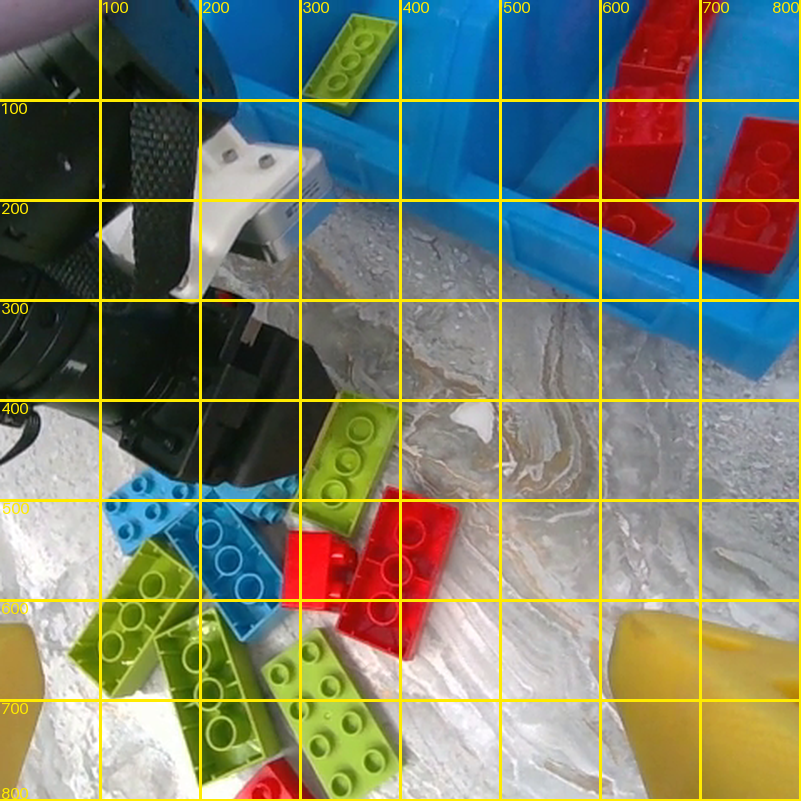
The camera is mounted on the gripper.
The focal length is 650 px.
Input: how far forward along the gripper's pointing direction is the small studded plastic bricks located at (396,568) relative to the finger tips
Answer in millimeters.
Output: 147 millimetres.
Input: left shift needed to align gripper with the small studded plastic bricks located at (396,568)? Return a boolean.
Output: False
